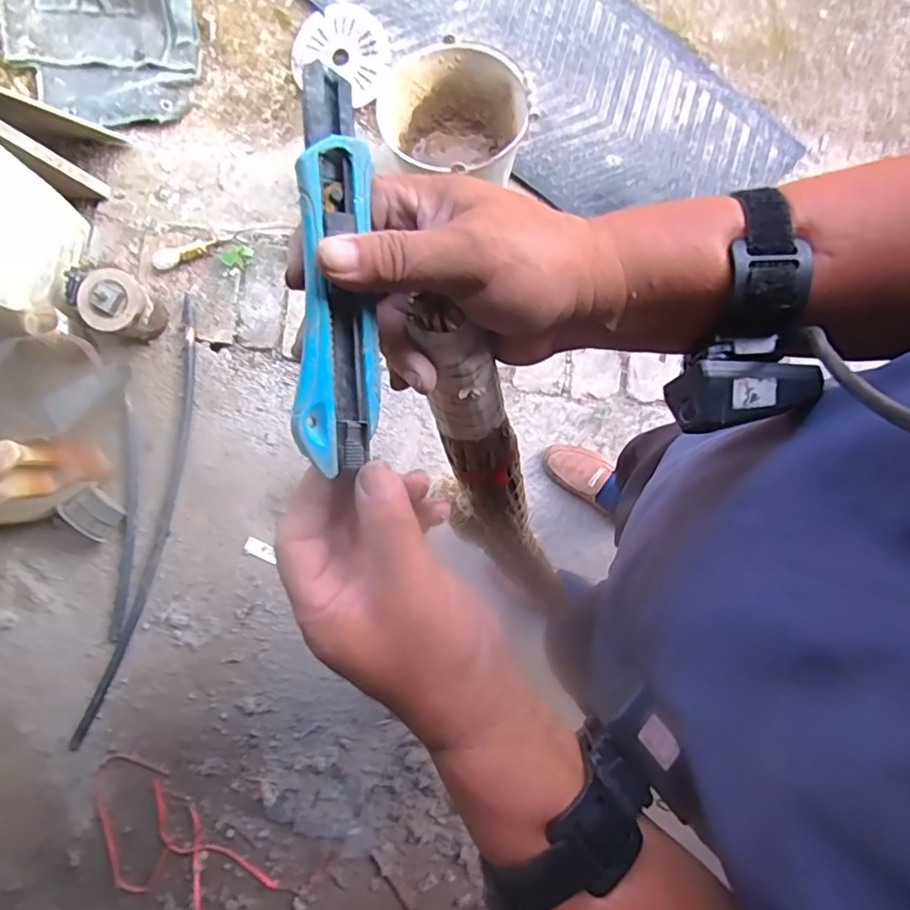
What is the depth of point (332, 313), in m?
0.234
